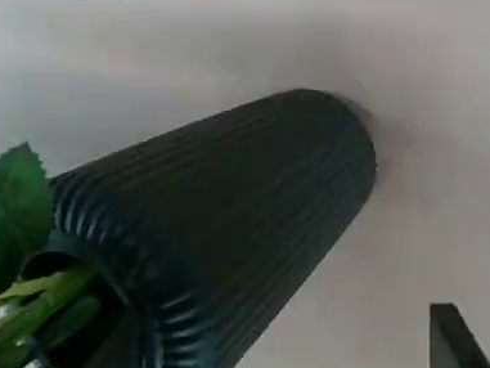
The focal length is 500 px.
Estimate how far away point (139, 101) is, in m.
0.369
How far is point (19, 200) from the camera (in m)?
0.139
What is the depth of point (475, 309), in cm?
32.4
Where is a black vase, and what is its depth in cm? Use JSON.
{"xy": [206, 220], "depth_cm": 17.5}
